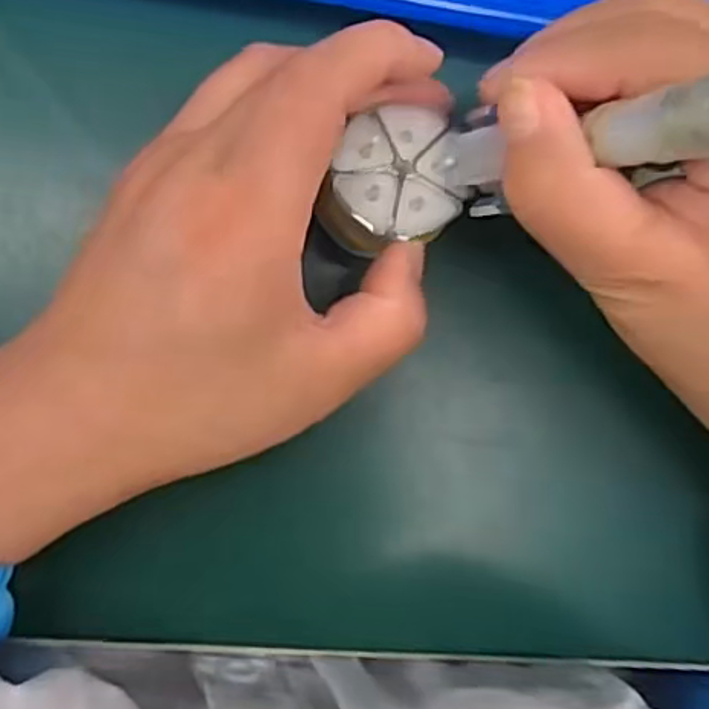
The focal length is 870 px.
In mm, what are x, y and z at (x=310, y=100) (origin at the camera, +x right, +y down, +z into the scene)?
(-11, -61, 199)

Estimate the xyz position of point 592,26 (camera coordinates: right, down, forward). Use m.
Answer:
(0.056, -0.079, 0.206)

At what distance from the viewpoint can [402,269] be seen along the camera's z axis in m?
0.240

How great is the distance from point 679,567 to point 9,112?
0.275 meters

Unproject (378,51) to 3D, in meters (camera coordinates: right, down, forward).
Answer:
(0.005, -0.075, 0.206)

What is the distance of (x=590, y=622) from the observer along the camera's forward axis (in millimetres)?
330

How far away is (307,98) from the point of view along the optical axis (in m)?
0.199

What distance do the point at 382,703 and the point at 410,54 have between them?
17.6cm

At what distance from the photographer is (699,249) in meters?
0.199

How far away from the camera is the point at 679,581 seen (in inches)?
12.59

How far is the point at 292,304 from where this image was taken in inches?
8.39

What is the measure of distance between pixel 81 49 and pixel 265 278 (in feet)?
0.479

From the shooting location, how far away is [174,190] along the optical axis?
0.679 feet

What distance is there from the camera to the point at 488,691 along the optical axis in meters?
0.256

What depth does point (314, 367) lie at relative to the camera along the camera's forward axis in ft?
0.737
